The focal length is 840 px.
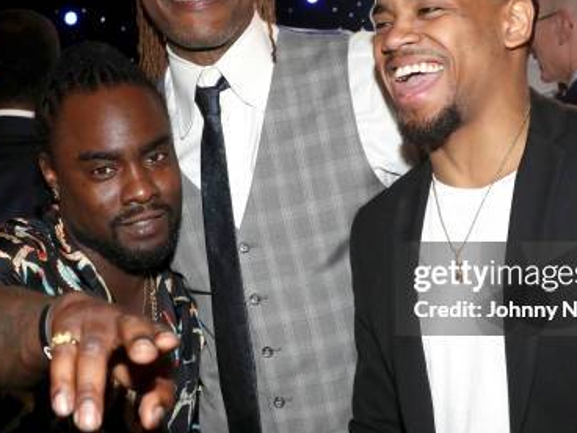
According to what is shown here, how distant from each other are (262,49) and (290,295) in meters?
0.59

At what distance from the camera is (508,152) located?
1.62 meters

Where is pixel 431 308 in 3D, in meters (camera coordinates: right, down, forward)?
(0.28, 0.18, 1.63)

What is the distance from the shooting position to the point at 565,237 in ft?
4.80

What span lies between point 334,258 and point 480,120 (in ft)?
1.58

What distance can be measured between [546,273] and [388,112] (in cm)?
61

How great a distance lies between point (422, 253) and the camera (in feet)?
5.50

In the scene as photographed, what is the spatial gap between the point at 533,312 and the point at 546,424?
19cm

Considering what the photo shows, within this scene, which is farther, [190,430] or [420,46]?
[190,430]

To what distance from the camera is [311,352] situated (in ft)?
6.20

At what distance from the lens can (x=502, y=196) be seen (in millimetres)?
1603

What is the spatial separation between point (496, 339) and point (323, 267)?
0.49 metres

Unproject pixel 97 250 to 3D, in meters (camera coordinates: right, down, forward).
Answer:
(-0.42, 0.07, 1.86)

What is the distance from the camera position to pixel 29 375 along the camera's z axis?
1.16 m

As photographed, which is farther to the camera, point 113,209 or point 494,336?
point 113,209

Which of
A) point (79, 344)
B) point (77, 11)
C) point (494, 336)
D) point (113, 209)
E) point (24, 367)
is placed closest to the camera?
point (79, 344)

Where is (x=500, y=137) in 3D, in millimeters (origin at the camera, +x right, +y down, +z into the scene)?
(416, -155, 1623)

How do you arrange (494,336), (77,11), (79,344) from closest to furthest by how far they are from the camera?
(79,344), (494,336), (77,11)

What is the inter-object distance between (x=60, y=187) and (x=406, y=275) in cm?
79

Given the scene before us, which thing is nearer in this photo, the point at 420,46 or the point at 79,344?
the point at 79,344

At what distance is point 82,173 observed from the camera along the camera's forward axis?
1820 millimetres

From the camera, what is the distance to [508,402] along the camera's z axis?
1.45m

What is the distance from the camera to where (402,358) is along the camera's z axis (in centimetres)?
160
